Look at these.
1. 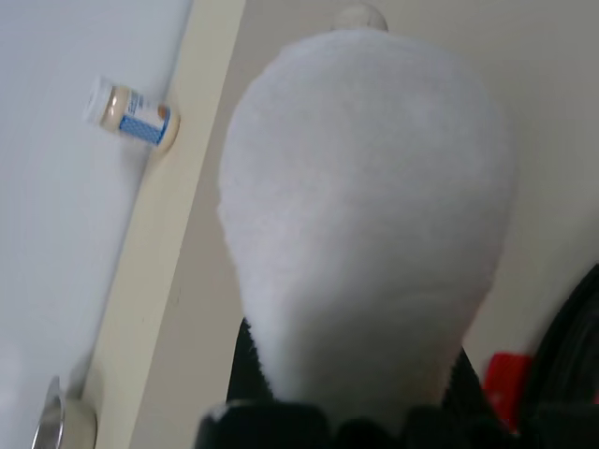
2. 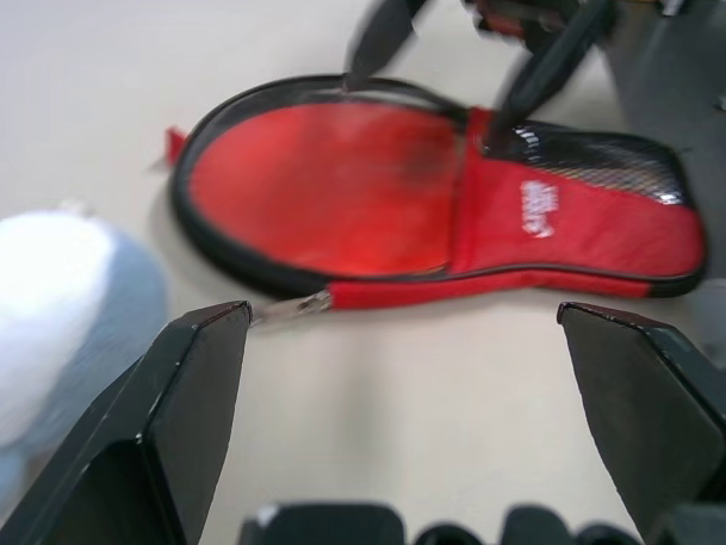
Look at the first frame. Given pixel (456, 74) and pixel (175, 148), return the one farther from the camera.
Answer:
pixel (175, 148)
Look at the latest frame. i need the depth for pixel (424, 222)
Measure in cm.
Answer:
22.4cm
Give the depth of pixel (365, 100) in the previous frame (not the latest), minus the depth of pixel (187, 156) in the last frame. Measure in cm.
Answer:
-17.9cm
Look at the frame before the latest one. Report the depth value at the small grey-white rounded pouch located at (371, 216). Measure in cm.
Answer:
6.6cm
